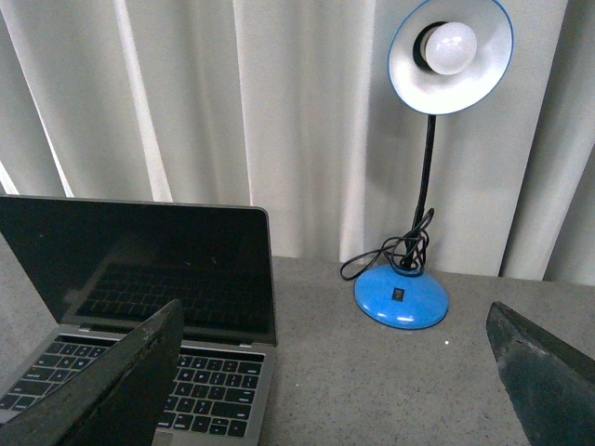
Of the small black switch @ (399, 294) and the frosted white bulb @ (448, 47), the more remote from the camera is the small black switch.
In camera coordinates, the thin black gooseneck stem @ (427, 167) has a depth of 50 centimetres.
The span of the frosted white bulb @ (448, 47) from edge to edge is 5 centimetres.
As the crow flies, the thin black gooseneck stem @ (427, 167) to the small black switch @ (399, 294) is 18 centimetres.
